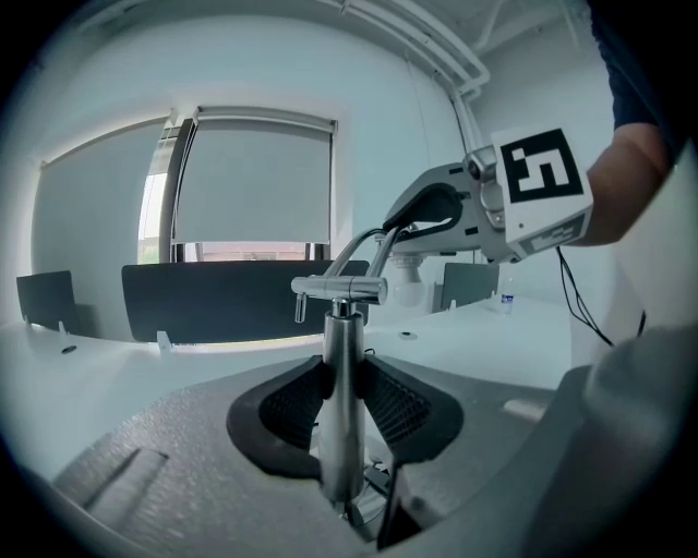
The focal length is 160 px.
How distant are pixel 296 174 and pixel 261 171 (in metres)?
0.163

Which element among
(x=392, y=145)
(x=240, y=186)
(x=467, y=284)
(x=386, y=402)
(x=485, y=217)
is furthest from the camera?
(x=467, y=284)

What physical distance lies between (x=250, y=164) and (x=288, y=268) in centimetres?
57.9

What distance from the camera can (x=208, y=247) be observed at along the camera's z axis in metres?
0.821

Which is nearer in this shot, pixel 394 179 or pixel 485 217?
pixel 485 217

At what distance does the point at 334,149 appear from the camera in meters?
0.739

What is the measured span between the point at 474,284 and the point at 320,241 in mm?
959

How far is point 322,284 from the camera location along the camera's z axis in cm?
9.7

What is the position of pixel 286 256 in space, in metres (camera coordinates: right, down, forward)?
(-0.396, -0.130, 1.009)

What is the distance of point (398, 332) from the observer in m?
0.583

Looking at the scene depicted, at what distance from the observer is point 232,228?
23.69 inches

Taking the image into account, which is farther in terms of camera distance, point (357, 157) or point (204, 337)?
point (357, 157)

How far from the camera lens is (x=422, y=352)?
1.461 feet

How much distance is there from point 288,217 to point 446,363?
810 mm

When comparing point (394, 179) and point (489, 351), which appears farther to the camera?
point (394, 179)

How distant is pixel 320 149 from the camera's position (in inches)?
28.61

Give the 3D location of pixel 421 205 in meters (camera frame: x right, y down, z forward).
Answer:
(0.084, -0.082, 0.170)

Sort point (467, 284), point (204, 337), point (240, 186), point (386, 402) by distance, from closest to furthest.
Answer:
1. point (386, 402)
2. point (204, 337)
3. point (240, 186)
4. point (467, 284)

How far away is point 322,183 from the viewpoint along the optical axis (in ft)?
2.465

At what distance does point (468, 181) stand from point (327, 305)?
48.0 cm

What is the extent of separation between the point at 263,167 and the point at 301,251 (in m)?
0.537

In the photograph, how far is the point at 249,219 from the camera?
62.8 cm

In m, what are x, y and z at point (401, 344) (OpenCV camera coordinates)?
(0.173, 0.221, 0.496)
